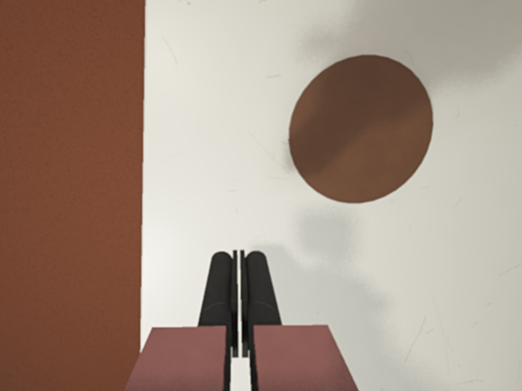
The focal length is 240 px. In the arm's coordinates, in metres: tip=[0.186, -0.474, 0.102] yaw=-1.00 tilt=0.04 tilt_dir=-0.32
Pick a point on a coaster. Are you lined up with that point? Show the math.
Coaster: pixel (360, 129)
Where the gripper would land: (235, 222)
Gap right in the picture ≈ 0.089 m
Gap up in the picture ≈ 0.066 m
Picture right, in the arm's axes = (cos(yaw), sin(yaw)) = (cos(-1.00), sin(-1.00)) = (0.540, -0.841)
Picture up, in the arm's axes = (-sin(yaw), cos(yaw)) = (0.841, 0.540)
Move = gap right × picture right + gap up × picture up = 0.089 × (0.540, -0.841) + 0.066 × (0.841, 0.540) = (0.104, -0.039) m
Target = tip + move = (0.186, -0.474) + (0.104, -0.039) = (0.290, -0.513) m
Distance to move = √(0.104² + (-0.039)²) = 0.111 m
Lined up (within 0.02 m)? 0.111 ≥ 0.02, so no
